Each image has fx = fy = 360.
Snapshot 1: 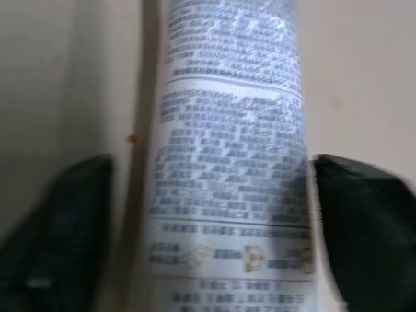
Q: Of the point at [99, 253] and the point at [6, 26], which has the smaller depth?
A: The point at [99, 253].
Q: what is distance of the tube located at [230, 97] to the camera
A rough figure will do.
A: 90 mm.
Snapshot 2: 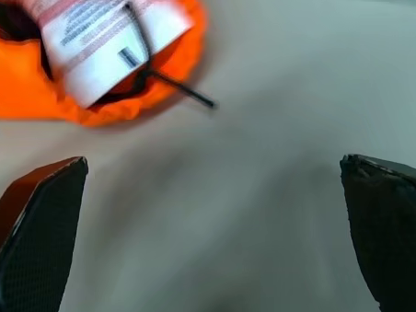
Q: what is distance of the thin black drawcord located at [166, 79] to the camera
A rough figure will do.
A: 128 mm.
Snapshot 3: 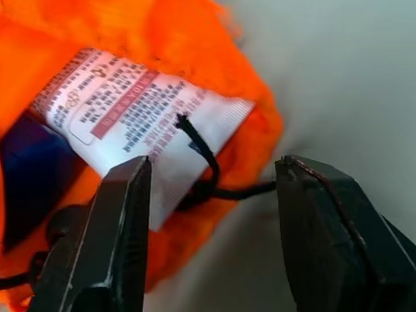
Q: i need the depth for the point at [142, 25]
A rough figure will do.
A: 99 mm.
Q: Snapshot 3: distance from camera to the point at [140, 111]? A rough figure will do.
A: 109 mm.
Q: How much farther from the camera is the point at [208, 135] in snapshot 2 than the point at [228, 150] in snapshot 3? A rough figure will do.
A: 20 mm.
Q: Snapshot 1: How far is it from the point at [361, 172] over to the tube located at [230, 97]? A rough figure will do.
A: 35 mm.
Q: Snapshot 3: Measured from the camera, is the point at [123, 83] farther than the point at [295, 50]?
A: No.
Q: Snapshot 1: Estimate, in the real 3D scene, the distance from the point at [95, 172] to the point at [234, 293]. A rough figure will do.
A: 41 mm.
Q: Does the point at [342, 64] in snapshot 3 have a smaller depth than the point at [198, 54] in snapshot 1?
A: No.
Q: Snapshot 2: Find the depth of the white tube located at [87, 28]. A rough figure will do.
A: 119 mm.
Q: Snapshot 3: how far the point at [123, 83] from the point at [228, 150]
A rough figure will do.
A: 39 mm.
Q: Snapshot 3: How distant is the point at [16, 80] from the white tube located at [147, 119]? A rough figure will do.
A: 41 mm.
